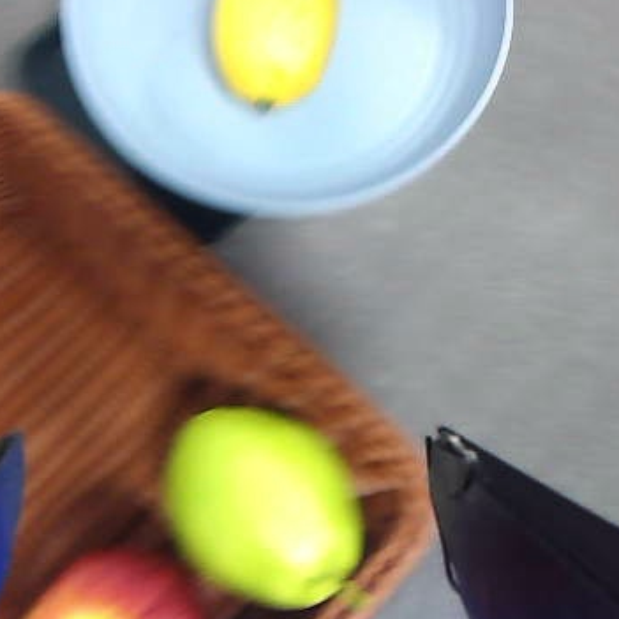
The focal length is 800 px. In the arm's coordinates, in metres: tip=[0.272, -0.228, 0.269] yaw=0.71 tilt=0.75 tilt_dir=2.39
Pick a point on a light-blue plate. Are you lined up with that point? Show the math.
Light-blue plate: at (417, 60)
Spot straight below the gripper: (282, 545)
Offset right in the picture ≈ 0.078 m
Offset up in the picture ≈ 0.252 m
Picture right, in the arm's axes = (cos(yaw), sin(yaw)) = (cos(0.71), sin(0.71)) = (0.758, 0.652)
Picture up, in the arm's axes = (-sin(yaw), cos(yaw)) = (-0.652, 0.758)
Move = offset right × picture right + offset up × picture up = 0.078 × (0.758, 0.652) + 0.252 × (-0.652, 0.758) = (-0.105, 0.242) m
Goal = tip + move = (0.272, -0.228) + (-0.105, 0.242) = (0.167, 0.014) m
Distance to move = √((-0.105)² + 0.242²) = 0.264 m
Lined up (within 0.02 m)? 0.264 ≥ 0.02, so no
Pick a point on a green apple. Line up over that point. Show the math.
Green apple: at (260, 498)
Spot straight below the gripper: (282, 545)
Offset right in the picture ≈ -0.008 m
Offset up in the picture ≈ 0.017 m
Picture right, in the arm's axes = (cos(yaw), sin(yaw)) = (cos(0.71), sin(0.71)) = (0.758, 0.652)
Picture up, in the arm's axes = (-sin(yaw), cos(yaw)) = (-0.652, 0.758)
Move = offset right × picture right + offset up × picture up = -0.008 × (0.758, 0.652) + 0.017 × (-0.652, 0.758) = (-0.017, 0.008) m
Goal = tip + move = (0.272, -0.228) + (-0.017, 0.008) = (0.255, -0.220) m
Distance to move = √((-0.017)² + 0.008²) = 0.019 m
Lined up already (within 0.02 m)? 0.019 < 0.02, so yes
